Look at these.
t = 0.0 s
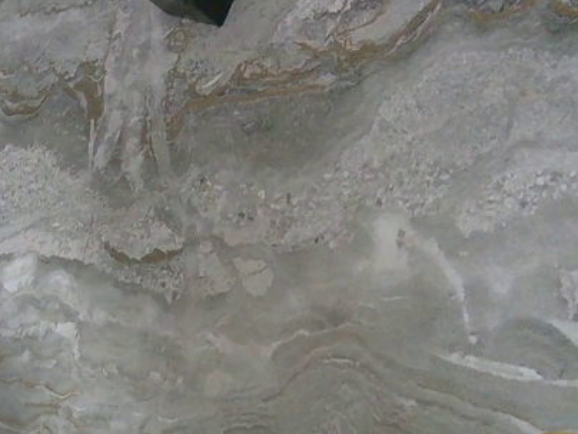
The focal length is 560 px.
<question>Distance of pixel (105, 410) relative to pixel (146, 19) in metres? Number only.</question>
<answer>0.159</answer>
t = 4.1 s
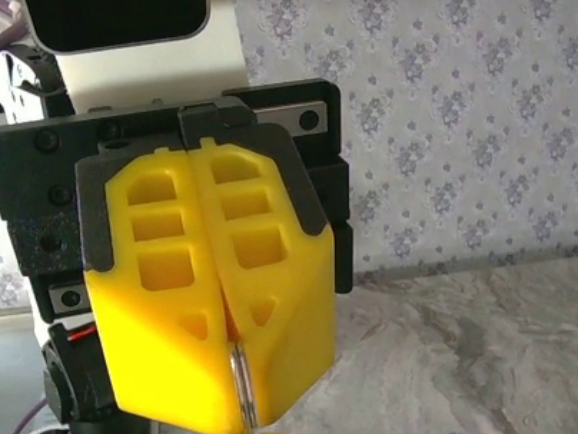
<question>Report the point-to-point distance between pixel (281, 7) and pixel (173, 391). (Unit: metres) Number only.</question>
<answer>0.662</answer>
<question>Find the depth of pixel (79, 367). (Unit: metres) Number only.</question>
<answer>0.418</answer>
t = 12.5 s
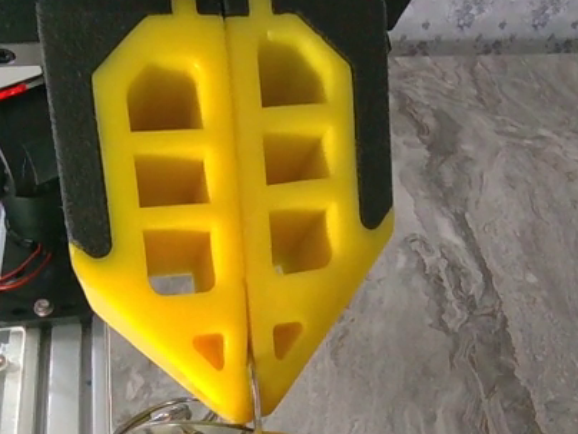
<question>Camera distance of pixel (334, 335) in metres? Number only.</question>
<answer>0.433</answer>
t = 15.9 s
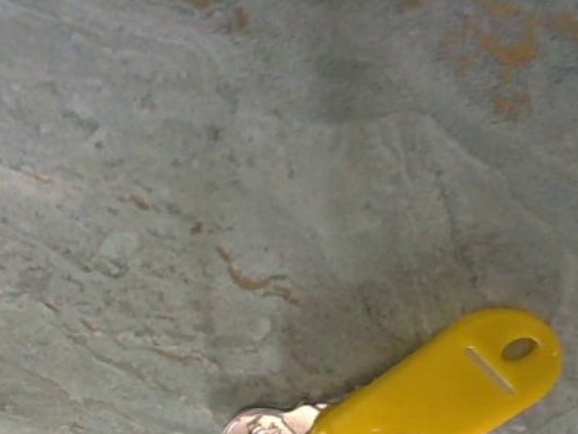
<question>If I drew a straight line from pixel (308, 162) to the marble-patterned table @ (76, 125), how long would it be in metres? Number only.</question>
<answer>0.034</answer>
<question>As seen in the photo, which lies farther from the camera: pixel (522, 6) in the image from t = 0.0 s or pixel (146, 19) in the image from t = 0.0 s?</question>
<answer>pixel (146, 19) in the image from t = 0.0 s</answer>
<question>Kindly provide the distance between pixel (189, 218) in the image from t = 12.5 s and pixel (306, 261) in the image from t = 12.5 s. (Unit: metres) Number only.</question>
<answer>0.025</answer>
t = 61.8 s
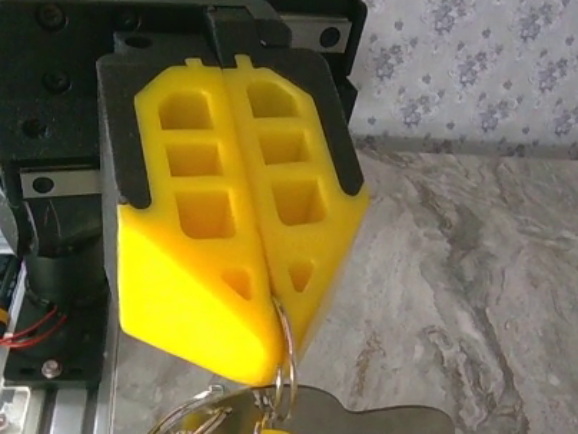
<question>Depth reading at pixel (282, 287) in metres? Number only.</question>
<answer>0.099</answer>
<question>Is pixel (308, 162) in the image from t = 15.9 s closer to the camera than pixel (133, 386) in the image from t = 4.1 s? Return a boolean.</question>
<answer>true</answer>
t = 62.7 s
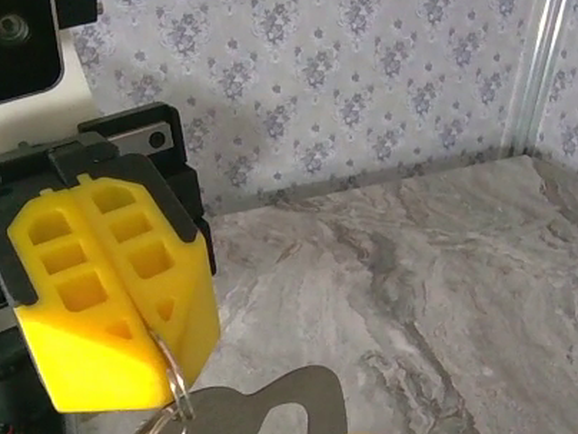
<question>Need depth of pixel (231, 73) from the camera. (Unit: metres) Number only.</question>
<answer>0.724</answer>
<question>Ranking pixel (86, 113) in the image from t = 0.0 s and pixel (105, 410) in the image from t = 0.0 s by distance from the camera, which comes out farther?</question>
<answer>pixel (86, 113) in the image from t = 0.0 s</answer>
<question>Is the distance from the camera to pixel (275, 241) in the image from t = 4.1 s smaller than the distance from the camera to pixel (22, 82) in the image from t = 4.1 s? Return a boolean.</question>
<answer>true</answer>
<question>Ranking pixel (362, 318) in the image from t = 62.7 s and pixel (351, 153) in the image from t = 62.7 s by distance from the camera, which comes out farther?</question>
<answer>pixel (351, 153) in the image from t = 62.7 s</answer>
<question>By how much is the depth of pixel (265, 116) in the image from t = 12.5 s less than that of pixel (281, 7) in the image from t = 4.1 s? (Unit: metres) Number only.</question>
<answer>0.611</answer>
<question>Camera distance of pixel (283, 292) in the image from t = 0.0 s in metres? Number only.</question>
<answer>0.179</answer>
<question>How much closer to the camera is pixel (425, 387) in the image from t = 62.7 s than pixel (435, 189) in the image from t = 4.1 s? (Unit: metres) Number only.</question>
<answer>0.337</answer>
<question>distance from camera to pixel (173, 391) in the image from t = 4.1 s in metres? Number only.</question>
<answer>0.099</answer>
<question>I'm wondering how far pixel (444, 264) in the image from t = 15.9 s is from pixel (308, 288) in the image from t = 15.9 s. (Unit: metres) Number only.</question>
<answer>0.022</answer>
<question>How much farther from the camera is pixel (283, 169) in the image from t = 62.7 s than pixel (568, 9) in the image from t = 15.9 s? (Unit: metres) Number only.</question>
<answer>0.752</answer>
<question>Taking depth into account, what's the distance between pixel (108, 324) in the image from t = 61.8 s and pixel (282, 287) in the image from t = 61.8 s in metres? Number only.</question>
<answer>0.387</answer>
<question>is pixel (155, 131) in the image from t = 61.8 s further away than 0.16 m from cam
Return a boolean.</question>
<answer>false</answer>
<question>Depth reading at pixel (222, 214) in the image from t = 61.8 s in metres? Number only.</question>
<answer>0.108</answer>
